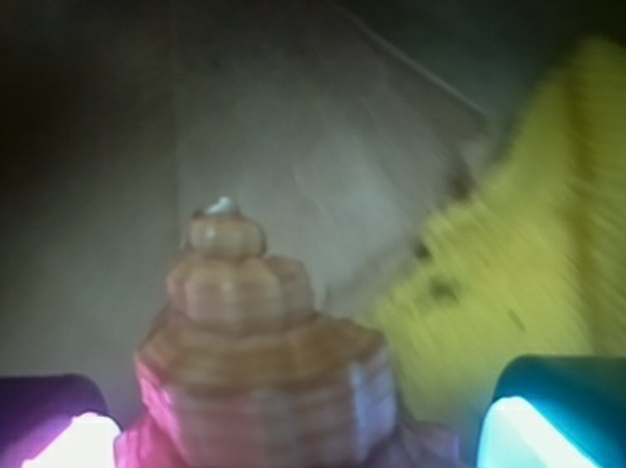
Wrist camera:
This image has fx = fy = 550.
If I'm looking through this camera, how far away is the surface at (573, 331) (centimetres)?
About 8.7 centimetres.
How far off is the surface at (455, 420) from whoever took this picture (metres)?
About 0.088 metres.
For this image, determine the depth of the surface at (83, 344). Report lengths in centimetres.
About 10.0 centimetres.
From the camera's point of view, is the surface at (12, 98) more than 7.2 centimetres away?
Yes.
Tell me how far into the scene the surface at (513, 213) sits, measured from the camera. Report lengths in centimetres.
About 8.9 centimetres.
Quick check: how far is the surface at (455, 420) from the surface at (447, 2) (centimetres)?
About 7.2 centimetres.
